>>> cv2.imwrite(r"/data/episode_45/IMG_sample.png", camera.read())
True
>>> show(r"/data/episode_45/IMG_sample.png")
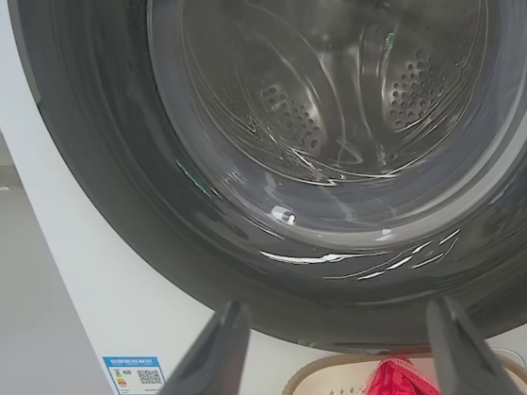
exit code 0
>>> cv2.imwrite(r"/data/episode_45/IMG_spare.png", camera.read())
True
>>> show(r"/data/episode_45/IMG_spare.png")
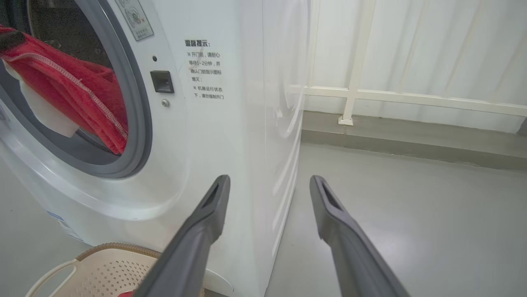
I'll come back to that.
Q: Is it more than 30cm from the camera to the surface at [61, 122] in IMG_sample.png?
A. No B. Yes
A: B
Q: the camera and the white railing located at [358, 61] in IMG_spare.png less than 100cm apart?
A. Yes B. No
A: A
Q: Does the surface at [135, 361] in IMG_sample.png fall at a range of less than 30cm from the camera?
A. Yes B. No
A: B
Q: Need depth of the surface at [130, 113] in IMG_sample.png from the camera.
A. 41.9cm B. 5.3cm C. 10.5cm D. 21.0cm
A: A
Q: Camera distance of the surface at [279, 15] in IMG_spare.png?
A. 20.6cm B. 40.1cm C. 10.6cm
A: A
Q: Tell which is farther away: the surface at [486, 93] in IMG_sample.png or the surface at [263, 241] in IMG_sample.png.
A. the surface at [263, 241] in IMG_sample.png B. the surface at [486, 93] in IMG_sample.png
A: A
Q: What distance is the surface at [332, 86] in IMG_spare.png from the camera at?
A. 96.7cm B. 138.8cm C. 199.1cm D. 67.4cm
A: A
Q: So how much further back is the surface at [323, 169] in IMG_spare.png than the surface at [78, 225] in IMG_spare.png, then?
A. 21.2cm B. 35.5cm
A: B
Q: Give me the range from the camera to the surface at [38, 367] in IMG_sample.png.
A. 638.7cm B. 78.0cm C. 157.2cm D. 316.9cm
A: B
